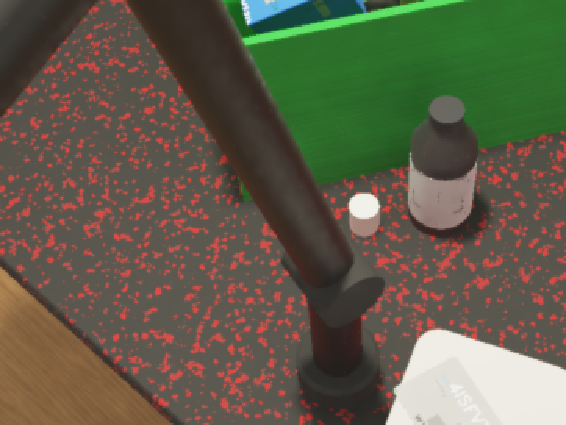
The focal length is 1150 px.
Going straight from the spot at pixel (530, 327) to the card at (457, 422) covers 22 centimeters.
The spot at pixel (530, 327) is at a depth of 102 centimeters.
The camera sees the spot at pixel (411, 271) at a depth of 106 centimeters.
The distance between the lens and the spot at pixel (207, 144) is 115 centimeters.
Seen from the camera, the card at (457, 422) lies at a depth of 83 centimeters.
